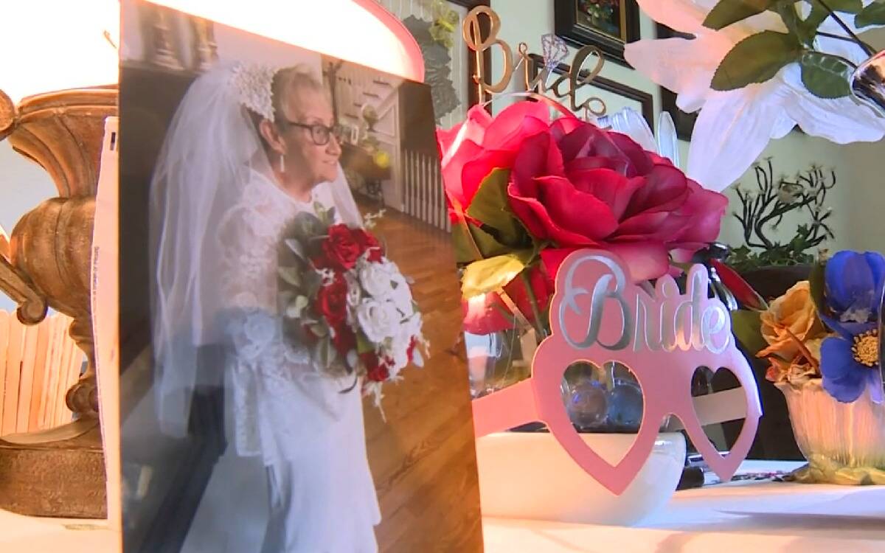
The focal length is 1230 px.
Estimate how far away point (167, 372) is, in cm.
60.2
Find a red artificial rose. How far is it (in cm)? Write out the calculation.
Location: (610, 199)
Opposite edges: (512, 167), (717, 233)
Span in pixels = sqrt((717 - 512)**2 + (233 - 167)**2) = 215 px
Actual span ~ 15.0 cm
Distance from the camera = focal length * actual span / span in pixels = 1230 * 15.0 / 215 = 85.8 cm
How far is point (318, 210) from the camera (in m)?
0.667
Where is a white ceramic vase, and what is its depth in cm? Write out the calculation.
Location: (566, 485)
Opposite edges: (479, 478), (678, 479)
Span in pixels = sqrt((678 - 479)**2 + (479 - 478)**2) = 199 px
Actual span ~ 14.4 cm
Distance from the camera = focal length * actual span / span in pixels = 1230 * 14.4 / 199 = 89.0 cm
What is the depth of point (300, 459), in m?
0.634
